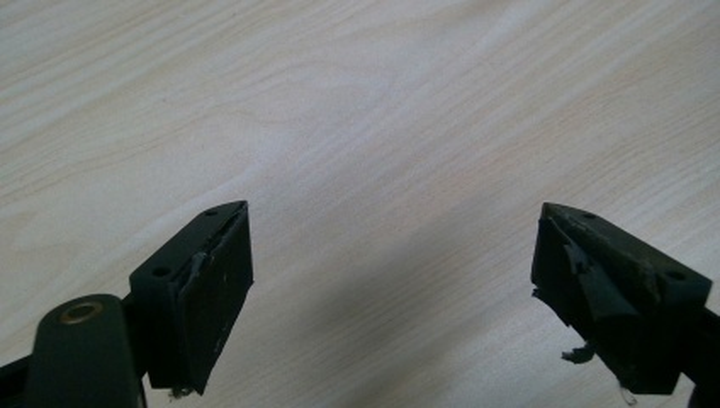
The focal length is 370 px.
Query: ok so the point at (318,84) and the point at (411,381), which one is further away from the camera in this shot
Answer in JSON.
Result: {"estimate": "point at (318,84)"}
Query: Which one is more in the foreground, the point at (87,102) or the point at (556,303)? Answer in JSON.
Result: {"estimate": "point at (556,303)"}
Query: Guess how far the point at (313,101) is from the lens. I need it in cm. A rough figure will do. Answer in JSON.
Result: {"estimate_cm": 15}
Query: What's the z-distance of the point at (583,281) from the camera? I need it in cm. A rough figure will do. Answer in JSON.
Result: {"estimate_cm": 8}
